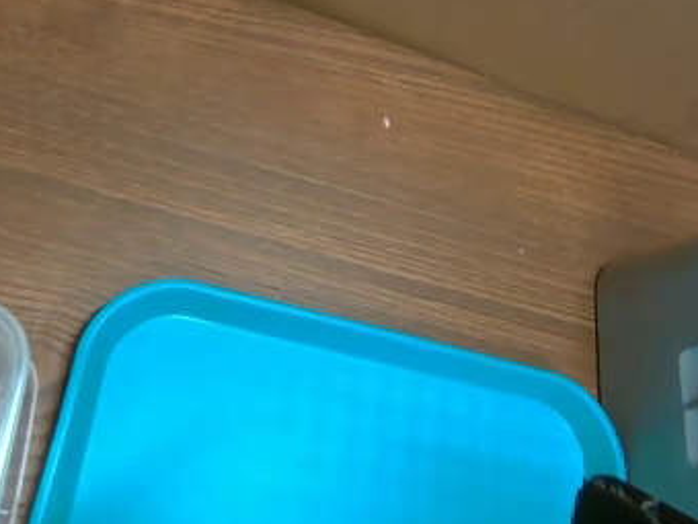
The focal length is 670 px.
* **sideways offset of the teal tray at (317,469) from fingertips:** right by 3.1 cm
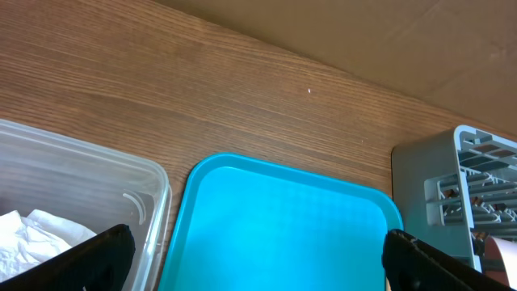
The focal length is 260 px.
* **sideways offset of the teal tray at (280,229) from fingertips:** right by 2.8 cm
